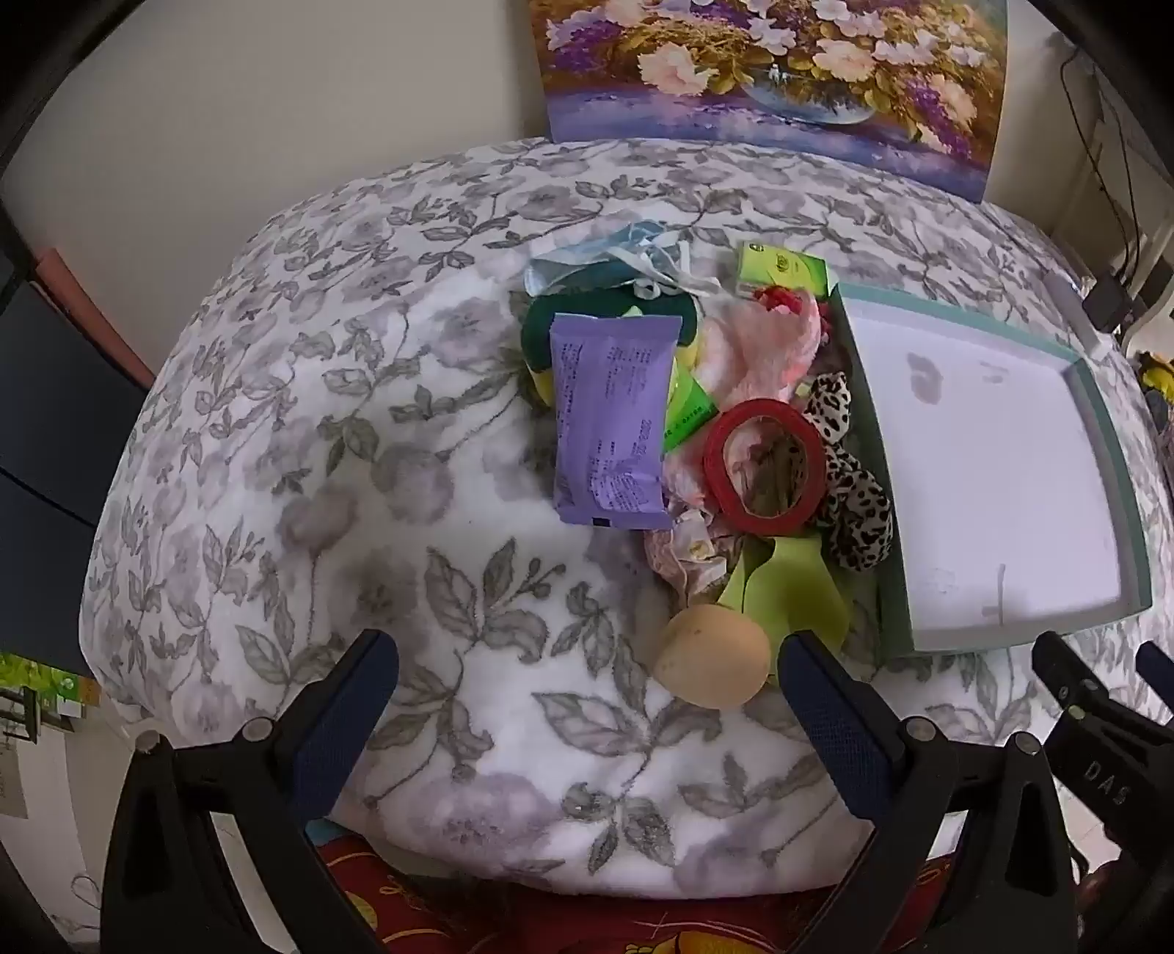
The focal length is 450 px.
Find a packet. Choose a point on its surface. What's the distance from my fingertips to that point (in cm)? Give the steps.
Where the fingertips would meet: at (584, 621), depth ≈ 13.1 cm
Packet: at (613, 369), depth ≈ 17.7 cm
Ahead = object depth - fingertip depth = 17.7 - 13.1 = 4.6 cm
Right of the fingertips ≈ 1.2 cm
Down from the fingertips ≈ -9.0 cm
Total distance = √(ahead² + right² + down²) = √(4.6² + 1.2² + (-9.0)²) = 10.2 cm
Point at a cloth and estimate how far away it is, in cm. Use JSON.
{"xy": [336, 461], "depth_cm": 26.5}
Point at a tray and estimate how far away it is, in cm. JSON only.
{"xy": [963, 439], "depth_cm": 21.5}
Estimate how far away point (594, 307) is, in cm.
24.1
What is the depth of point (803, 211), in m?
0.313
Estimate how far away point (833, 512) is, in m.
0.177
